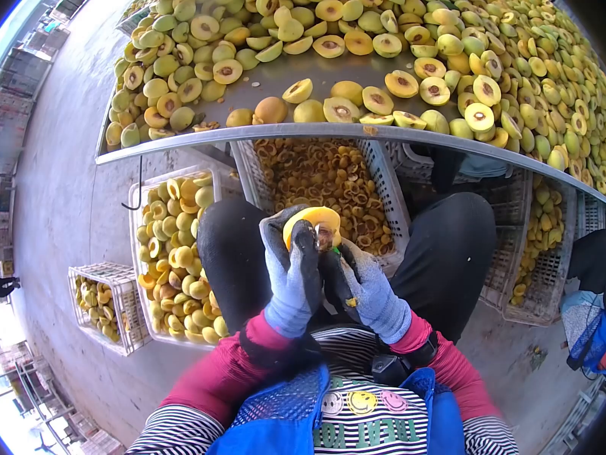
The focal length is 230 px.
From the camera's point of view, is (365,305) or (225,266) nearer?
(365,305)

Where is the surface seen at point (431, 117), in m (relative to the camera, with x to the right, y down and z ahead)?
(0.225, -0.191, 0.327)

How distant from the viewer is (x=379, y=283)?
0.798 ft

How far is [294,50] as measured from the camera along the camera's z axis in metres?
0.37

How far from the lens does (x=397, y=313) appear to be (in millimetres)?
249

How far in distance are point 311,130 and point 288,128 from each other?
37 millimetres

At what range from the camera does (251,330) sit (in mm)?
256

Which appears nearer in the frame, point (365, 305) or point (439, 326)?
point (365, 305)

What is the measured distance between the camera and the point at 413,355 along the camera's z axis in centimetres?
24.1

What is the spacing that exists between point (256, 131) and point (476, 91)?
16.79 inches

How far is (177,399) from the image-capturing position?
205mm

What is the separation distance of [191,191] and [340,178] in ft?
1.44

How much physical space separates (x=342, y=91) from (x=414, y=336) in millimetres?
392

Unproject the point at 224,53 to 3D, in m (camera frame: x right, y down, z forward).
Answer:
(-0.160, -0.373, 0.372)

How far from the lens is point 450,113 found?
1.240ft

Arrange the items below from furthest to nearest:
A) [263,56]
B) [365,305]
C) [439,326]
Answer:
[263,56], [439,326], [365,305]

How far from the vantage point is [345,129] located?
1.083 feet

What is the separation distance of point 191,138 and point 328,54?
31.0 centimetres

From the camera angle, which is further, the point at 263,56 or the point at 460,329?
the point at 263,56

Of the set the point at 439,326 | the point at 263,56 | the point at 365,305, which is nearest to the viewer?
the point at 365,305

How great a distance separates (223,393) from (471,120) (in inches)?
23.12

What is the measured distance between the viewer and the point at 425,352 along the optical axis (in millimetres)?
237

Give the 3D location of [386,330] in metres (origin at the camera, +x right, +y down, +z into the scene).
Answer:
(0.101, 0.123, 0.247)
